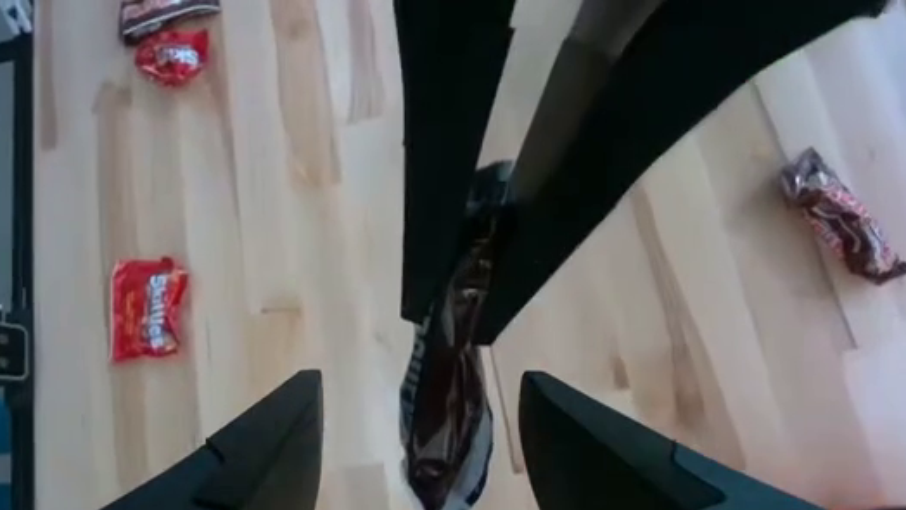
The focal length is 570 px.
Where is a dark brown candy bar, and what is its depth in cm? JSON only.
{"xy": [832, 210], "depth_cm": 35.8}
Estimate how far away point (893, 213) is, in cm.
37.4
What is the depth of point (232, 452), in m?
0.07
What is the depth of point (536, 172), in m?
0.08
